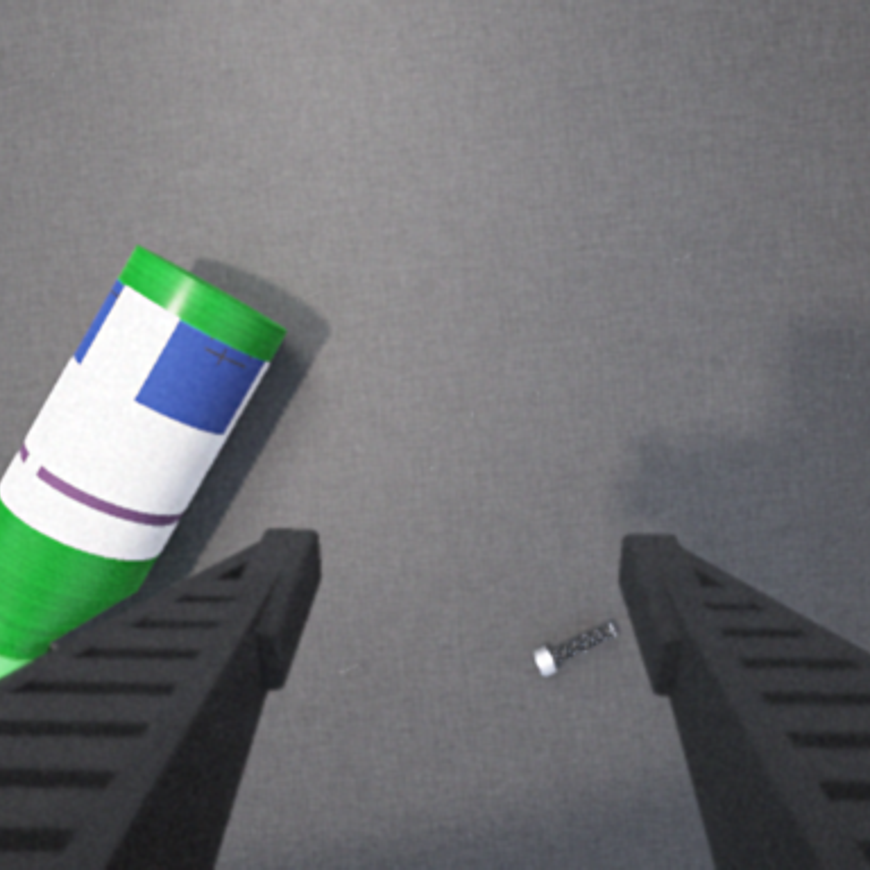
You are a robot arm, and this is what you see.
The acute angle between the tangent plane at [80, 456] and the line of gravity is 90°.
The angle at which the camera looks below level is 87°.
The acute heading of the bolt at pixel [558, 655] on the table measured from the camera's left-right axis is 26°.
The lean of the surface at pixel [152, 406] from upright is 67°.
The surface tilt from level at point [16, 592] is 29°.
